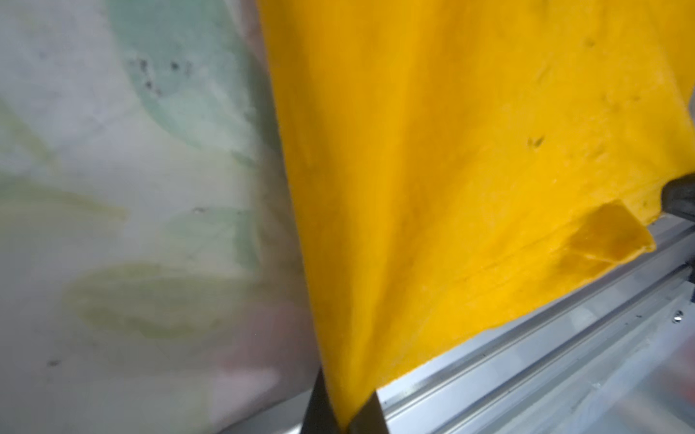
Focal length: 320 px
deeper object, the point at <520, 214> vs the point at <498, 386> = point at <498, 386>
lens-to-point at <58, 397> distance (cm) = 6.8
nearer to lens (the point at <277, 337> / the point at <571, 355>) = point at <277, 337>
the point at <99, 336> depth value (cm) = 6.8
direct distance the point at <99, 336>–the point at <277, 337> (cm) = 3.9
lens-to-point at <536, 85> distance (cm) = 8.7
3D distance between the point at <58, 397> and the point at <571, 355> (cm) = 22.0
